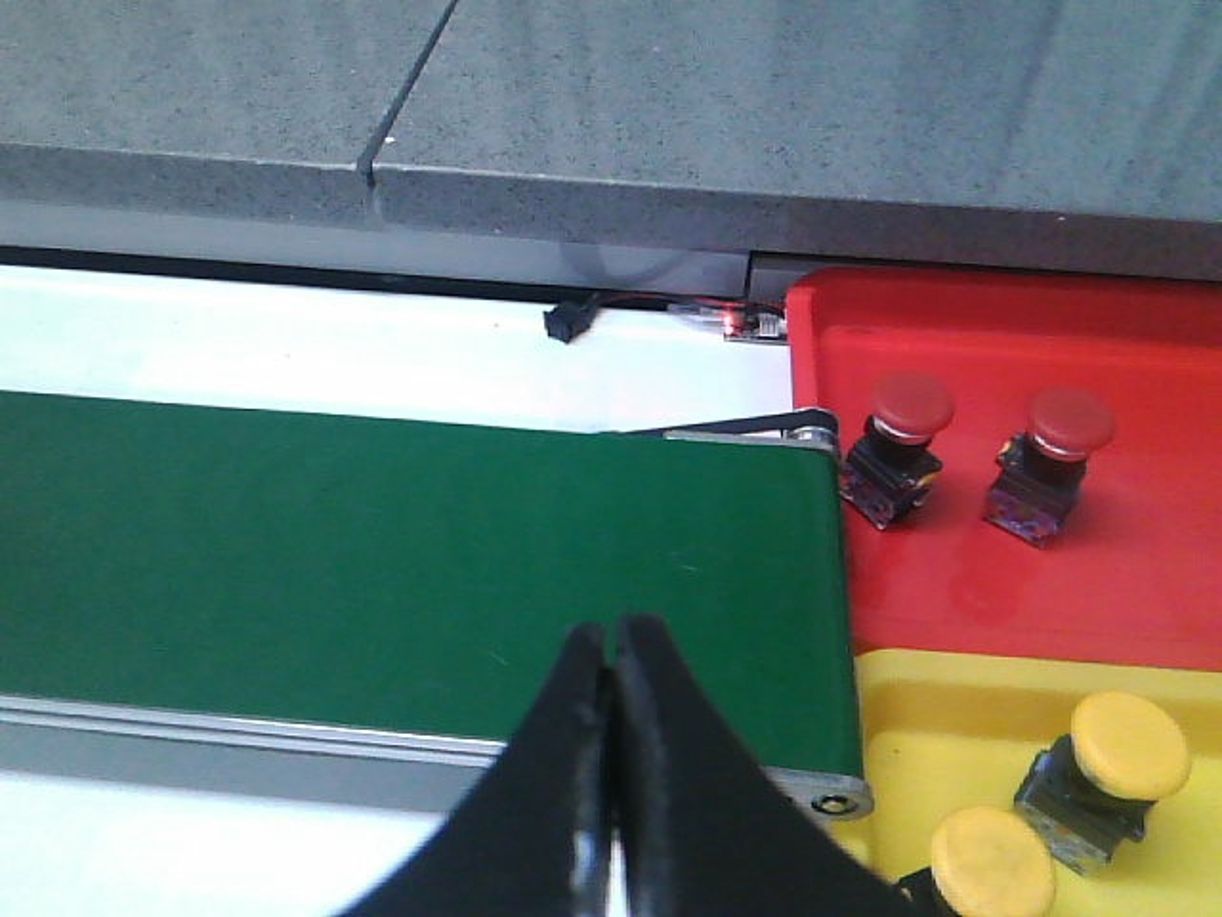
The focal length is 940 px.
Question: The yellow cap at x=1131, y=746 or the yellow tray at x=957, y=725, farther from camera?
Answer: Ranking the yellow cap at x=1131, y=746 and the yellow tray at x=957, y=725 by depth, the farther comes out as the yellow tray.

